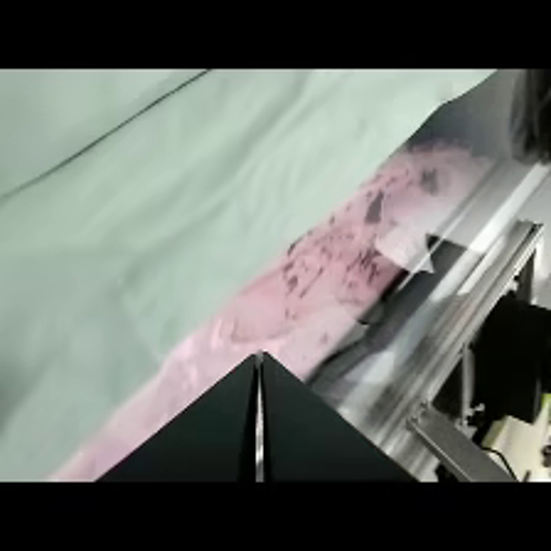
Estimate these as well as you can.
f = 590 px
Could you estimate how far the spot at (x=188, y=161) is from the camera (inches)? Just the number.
11.1

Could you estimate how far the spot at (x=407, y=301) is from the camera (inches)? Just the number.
21.7

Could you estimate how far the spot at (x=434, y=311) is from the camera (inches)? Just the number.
23.2

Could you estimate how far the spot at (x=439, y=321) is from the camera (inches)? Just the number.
24.2

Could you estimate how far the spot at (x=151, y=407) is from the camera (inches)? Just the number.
12.6

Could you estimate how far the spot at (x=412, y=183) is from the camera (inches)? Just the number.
18.8

